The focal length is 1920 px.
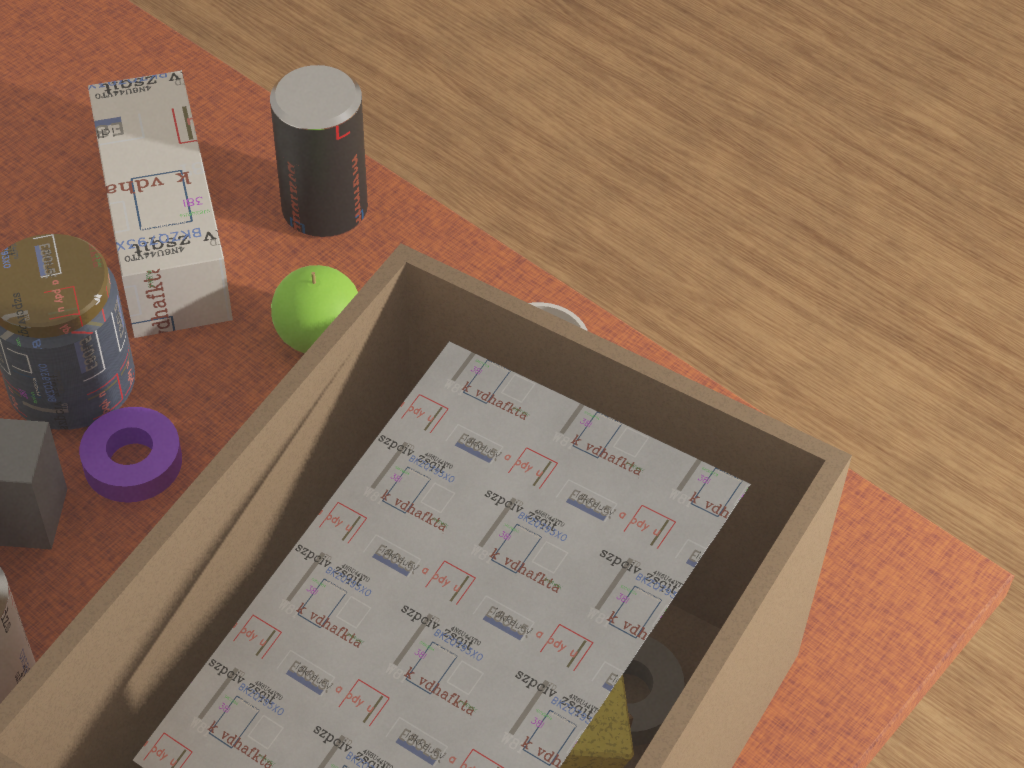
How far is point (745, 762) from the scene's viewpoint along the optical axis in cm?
119.8

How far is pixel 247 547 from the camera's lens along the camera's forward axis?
112.9cm

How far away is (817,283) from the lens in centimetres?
245.4

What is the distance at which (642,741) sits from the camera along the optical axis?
119.8cm

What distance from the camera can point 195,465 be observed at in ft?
4.363

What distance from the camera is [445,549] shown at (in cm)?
105.3

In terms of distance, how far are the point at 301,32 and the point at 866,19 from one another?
80.9 cm

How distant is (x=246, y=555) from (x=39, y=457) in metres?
0.189

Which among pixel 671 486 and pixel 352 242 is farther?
pixel 352 242

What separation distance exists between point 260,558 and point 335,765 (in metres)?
0.188

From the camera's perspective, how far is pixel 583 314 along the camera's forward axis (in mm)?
1421

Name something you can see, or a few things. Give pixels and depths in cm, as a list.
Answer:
- box (159, 204): 138.7 cm

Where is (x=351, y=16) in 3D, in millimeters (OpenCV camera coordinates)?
(-229, -525, 2749)

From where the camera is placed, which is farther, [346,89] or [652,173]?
[652,173]

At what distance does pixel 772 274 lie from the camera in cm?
246.2

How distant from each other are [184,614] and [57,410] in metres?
0.286

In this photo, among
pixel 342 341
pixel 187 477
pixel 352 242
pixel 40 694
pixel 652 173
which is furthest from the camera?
pixel 652 173

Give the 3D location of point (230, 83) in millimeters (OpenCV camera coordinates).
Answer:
(-229, -244, 1565)
